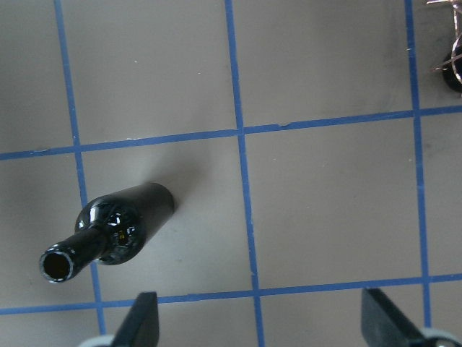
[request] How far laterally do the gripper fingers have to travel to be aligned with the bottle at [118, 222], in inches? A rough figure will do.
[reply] 5 to the left
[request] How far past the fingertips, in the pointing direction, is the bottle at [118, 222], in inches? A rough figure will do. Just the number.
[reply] 7
